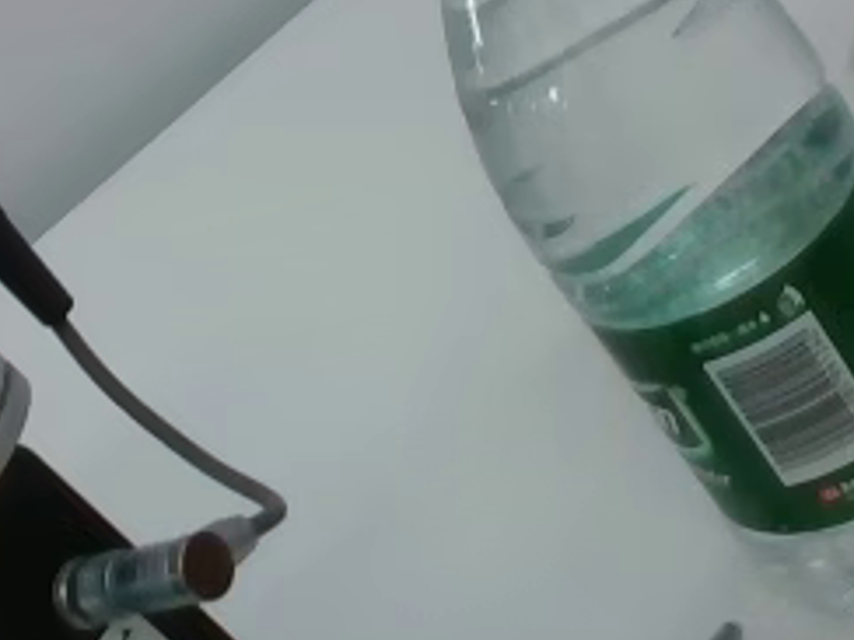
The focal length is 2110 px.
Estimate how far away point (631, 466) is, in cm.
49.1
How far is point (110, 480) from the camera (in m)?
0.645
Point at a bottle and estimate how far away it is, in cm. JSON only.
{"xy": [712, 211], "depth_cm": 35.0}
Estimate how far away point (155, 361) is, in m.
0.696
